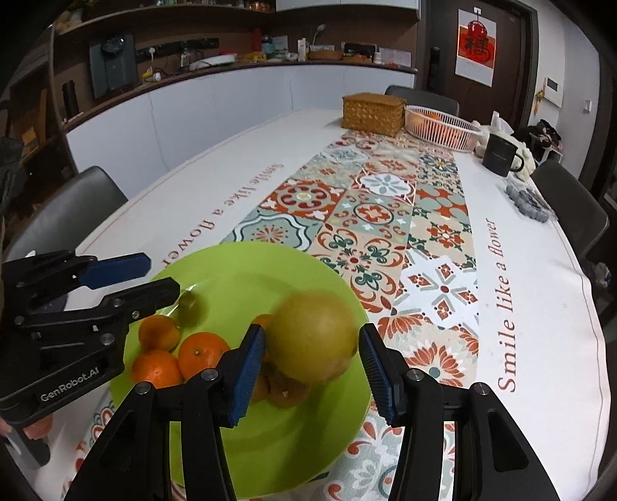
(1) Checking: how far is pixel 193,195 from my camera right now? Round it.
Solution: 0.35 m
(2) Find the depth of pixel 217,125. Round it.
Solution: 1.02 m
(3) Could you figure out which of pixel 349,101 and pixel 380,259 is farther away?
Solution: pixel 349,101
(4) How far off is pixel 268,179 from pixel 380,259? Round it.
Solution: 0.23 m
